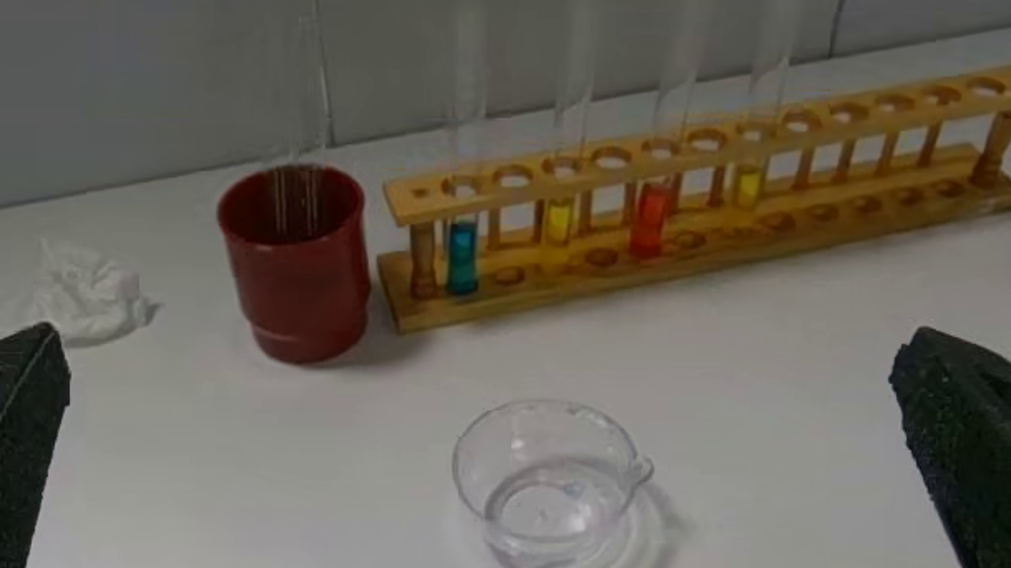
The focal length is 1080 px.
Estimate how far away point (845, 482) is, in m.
0.53
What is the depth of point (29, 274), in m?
0.70
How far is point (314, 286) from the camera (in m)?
0.58
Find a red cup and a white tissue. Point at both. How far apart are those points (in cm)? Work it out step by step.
Red cup: at (291, 208), depth ≈ 62.2 cm
White tissue: at (83, 299), depth ≈ 65.3 cm
Difference across the image ≈ 13.9 cm
Depth difference = 65.3 - 62.2 = 3.1 cm
Distance = √(difference across the image² + depth difference²) = √(13.9² + 3.1²) = 14.2 cm
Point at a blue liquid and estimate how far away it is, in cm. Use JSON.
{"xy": [467, 225], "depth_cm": 60.8}
